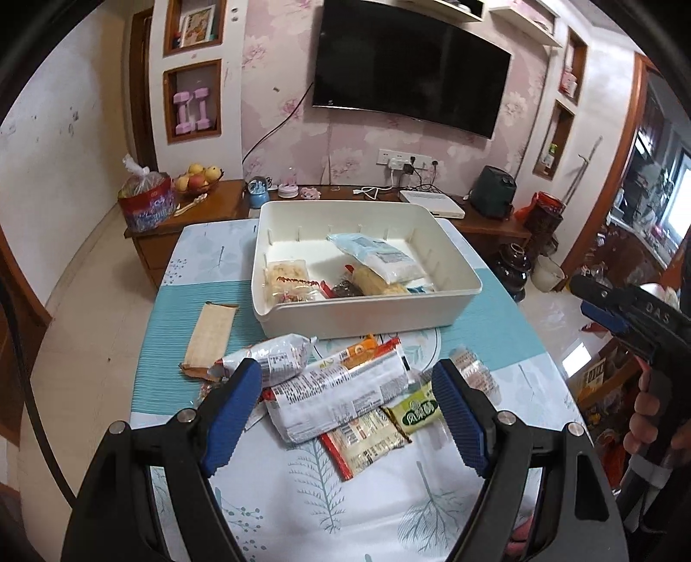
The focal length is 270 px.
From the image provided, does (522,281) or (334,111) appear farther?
(522,281)

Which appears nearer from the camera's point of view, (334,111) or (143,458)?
(143,458)

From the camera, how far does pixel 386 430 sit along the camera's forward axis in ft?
0.871

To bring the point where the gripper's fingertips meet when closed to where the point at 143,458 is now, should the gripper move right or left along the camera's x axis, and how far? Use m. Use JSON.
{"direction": "left", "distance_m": 0.064}

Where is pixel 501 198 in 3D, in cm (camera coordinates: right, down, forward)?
(97.3, -58.1, 134.4)

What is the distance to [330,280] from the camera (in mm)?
444

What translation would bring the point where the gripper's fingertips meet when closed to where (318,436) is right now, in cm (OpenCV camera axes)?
(-2.7, 12.8, 13.8)

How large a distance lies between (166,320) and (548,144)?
89.73 inches

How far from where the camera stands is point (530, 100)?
108.4 centimetres

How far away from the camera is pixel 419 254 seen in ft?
1.712

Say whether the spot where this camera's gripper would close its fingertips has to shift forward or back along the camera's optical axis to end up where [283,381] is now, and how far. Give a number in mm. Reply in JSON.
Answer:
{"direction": "forward", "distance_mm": 136}

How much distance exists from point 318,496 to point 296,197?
4.286 ft

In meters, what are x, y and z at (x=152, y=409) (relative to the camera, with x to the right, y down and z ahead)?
(-0.244, 0.149, 0.252)

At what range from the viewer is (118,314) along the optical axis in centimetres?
108.7

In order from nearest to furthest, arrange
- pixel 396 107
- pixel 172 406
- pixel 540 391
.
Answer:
pixel 172 406, pixel 540 391, pixel 396 107

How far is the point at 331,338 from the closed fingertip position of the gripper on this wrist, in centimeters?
23.0

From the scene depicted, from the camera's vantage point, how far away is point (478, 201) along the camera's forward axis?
1.470 meters

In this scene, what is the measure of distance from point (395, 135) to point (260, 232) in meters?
1.239

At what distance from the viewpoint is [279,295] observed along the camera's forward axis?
14.20 inches

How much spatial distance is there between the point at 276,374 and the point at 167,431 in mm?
190

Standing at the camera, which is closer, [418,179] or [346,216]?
[346,216]

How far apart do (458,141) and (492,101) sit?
36.7 cm

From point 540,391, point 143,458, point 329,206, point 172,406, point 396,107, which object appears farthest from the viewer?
point 396,107

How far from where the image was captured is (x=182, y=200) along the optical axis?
0.966 meters

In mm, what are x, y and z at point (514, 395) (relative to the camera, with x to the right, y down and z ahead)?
(255, 153, 314)

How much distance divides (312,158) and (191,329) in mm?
1228

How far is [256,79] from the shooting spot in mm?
915
